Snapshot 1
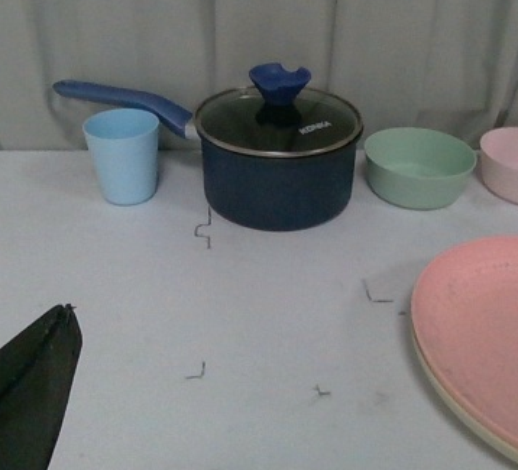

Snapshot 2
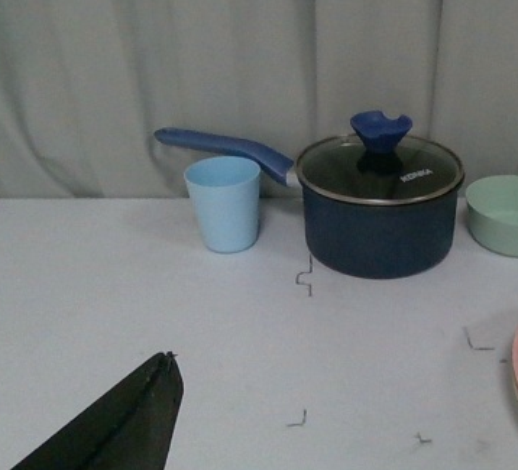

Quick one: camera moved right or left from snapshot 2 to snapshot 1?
right
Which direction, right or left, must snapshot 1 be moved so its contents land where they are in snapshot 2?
right
